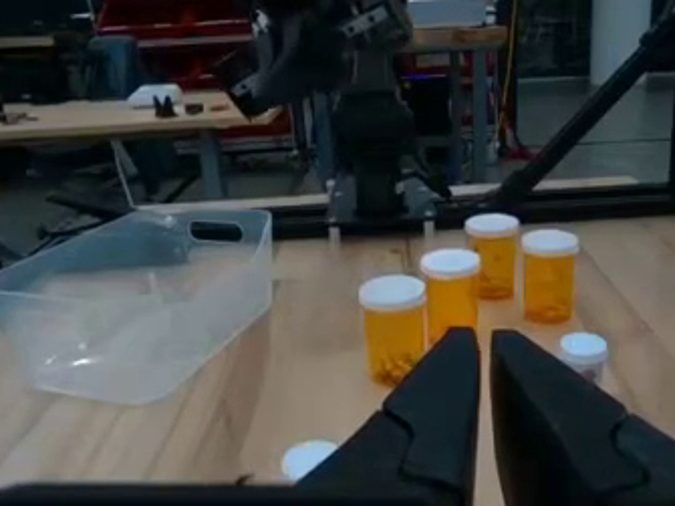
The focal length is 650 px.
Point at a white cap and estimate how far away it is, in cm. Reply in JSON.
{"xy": [391, 293], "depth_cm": 44.1}
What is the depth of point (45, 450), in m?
0.396
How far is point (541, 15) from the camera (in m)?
4.962
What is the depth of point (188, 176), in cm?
344.4
